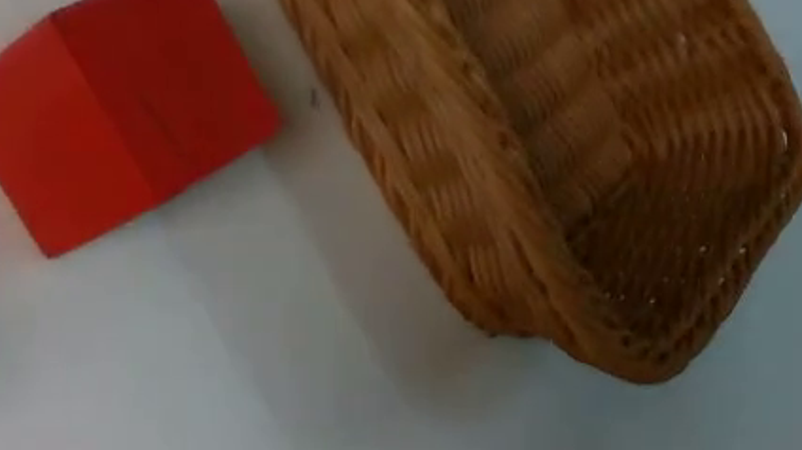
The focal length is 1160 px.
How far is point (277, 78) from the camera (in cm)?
37.2
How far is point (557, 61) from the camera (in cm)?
46.7
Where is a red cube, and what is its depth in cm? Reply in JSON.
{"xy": [125, 99], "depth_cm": 26.5}
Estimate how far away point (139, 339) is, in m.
0.309
